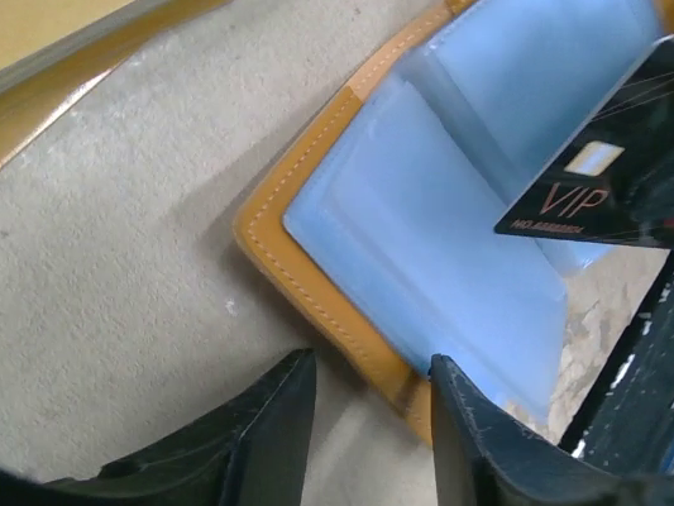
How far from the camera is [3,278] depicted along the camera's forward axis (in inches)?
4.77

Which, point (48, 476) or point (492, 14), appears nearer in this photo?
point (48, 476)

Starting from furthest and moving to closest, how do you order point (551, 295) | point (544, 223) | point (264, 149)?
point (551, 295), point (264, 149), point (544, 223)

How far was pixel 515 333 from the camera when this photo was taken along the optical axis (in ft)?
0.52

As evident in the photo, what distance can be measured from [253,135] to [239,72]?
1.6 centimetres

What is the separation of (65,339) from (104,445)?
0.03m

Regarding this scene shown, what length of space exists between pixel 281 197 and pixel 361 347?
0.04m

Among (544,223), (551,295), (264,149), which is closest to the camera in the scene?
(544,223)

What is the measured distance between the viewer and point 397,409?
14.2cm

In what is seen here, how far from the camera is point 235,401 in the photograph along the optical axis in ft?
0.35

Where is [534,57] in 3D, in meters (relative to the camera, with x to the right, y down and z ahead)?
(0.059, -0.058, 0.157)

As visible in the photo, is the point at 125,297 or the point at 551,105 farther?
the point at 551,105

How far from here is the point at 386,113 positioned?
14.5cm

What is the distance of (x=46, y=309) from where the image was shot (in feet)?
0.41

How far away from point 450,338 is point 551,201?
47 millimetres

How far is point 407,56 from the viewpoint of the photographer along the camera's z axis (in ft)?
0.50

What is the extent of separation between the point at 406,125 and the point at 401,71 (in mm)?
16

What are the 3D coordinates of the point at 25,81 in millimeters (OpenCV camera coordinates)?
(-62, -35, 119)

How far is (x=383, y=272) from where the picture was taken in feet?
0.45

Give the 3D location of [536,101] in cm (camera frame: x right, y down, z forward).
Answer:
(6.0, -4.5, 15.9)

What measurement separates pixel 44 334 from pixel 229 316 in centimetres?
4.0

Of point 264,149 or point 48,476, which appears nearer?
point 48,476

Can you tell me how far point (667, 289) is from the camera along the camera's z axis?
23.4 centimetres
